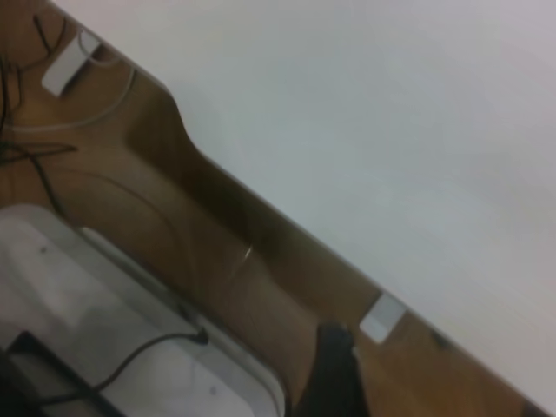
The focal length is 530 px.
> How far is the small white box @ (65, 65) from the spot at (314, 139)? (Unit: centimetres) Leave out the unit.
121.9
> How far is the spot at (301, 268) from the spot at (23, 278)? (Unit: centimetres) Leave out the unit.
68.6
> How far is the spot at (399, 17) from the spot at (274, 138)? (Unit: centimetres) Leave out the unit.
13.2
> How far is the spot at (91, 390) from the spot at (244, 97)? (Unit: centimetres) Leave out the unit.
43.4
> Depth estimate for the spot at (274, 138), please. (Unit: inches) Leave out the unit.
15.6
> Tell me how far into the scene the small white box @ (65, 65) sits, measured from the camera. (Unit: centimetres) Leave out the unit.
141.1
